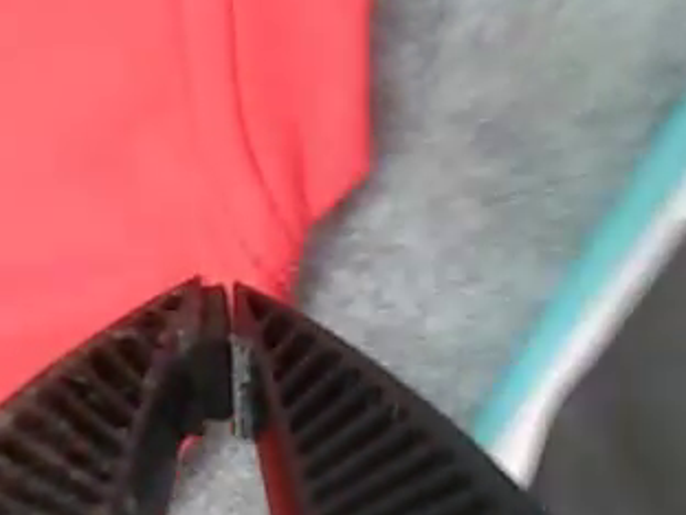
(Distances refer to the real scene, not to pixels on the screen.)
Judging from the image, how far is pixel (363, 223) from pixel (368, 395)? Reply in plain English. The 3D distance between pixel (363, 223) and pixel (368, 395) comes to 6.8cm.
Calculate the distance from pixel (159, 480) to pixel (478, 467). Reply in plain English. In the real scene, pixel (159, 480) and pixel (478, 467) are separated by 3.5cm, point to point.
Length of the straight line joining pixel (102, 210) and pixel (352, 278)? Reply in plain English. The vector from pixel (102, 210) to pixel (352, 278) has a length of 4.7cm.
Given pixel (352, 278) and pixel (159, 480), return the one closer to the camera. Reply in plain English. Between pixel (352, 278) and pixel (159, 480), the one more in the foreground is pixel (159, 480).
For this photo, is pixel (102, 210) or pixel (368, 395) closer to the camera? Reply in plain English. Checking pixel (102, 210) against pixel (368, 395), the one with less depth is pixel (368, 395).
